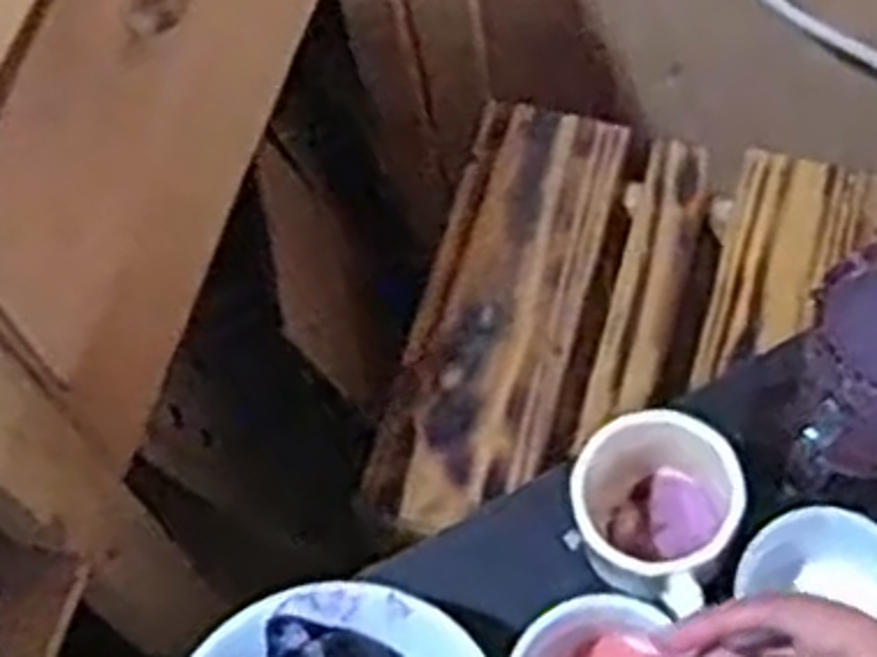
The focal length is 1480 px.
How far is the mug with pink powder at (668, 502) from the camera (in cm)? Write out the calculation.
Endpoints: (675, 411), (675, 617)
Actual size ~ 9.9 cm
Size in pixels = 617 - 411 = 206 px
Depth = focal length * actual size / size in pixels = 1480 * 9.9 / 206 = 71.1 cm
